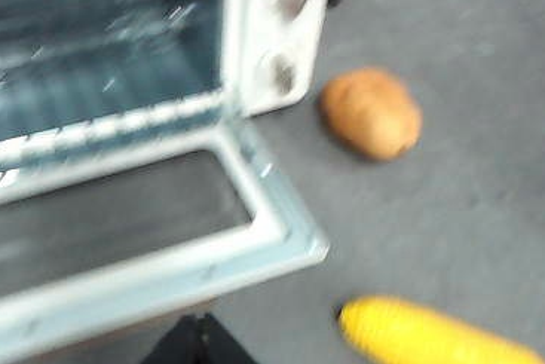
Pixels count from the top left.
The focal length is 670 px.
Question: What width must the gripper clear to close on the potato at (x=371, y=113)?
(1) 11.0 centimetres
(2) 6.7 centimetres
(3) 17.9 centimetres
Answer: 2

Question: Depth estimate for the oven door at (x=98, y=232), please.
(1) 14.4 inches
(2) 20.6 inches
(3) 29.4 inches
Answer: 2

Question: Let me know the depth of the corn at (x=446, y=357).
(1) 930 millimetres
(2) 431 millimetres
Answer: 2

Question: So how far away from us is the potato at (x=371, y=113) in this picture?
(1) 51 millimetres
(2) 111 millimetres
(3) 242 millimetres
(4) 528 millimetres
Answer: 4

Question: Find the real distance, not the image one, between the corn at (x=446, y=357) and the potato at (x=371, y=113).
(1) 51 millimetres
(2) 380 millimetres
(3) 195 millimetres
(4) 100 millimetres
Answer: 3

